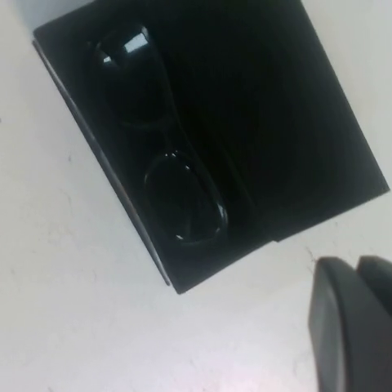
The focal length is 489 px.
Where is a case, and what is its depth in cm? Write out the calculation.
Pixel: (275, 122)
Opposite edges: (95, 156), (321, 44)
Size in the image = √((321 - 95)² + (156 - 44)²) = 252 px
Actual size ≈ 13.9 cm
Distance from the camera = focal length × actual size / size in the image = 489 × 13.9 / 252 = 27.0 cm
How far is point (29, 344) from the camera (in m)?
0.301
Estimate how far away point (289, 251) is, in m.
0.325
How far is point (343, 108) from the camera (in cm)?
26.8
